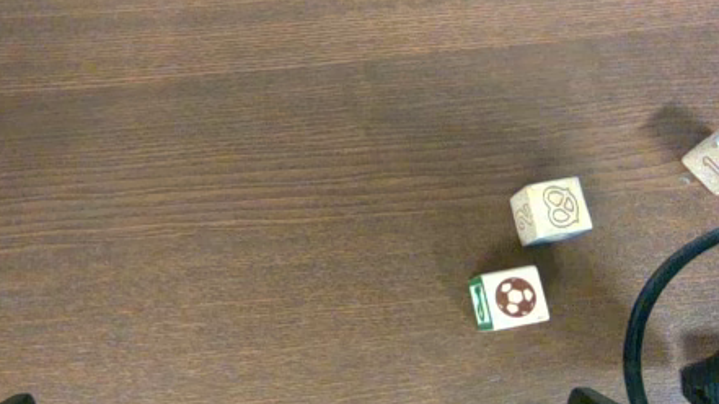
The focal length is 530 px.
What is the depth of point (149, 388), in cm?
30.7
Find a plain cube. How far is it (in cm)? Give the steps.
Pixel: (550, 206)
Opposite edges: (543, 183), (557, 240)
Apparent size = sqrt((557 - 543)^2 + (240 - 183)^2) = 59 px
True size ≈ 3.2 cm
Depth = focal length * true size / apparent size = 530 * 3.2 / 59 = 28.7 cm
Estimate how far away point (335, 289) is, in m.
0.316
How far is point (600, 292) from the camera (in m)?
0.310
